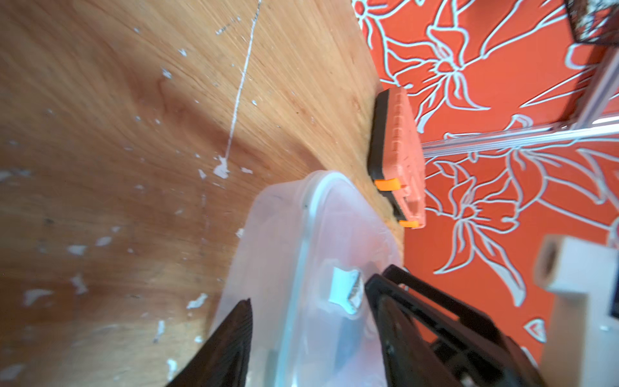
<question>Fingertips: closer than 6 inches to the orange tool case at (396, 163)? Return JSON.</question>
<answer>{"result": false}</answer>
